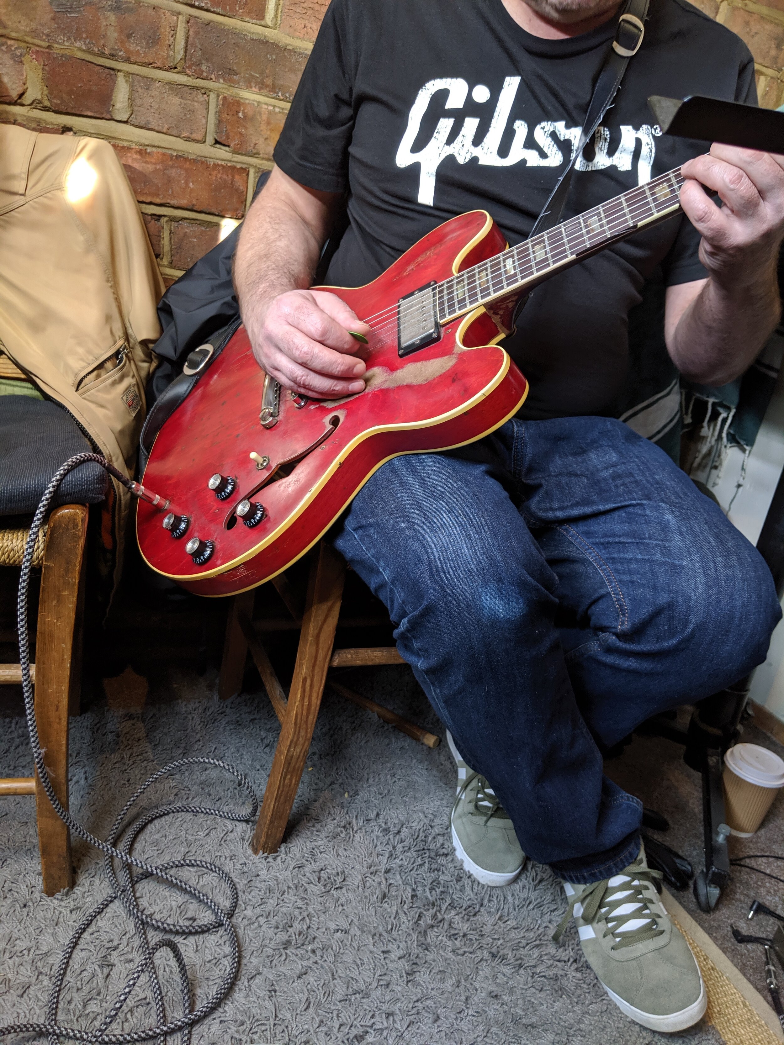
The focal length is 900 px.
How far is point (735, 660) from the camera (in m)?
0.972
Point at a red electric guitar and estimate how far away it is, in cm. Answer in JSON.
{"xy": [408, 400], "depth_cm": 90.0}
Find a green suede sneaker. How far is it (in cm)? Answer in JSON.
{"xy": [637, 949], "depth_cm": 95.3}
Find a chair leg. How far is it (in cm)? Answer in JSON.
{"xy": [57, 683], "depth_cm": 94.0}
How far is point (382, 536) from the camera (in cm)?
90.6
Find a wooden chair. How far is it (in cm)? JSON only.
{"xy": [302, 680], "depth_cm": 102.7}
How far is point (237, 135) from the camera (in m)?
1.375
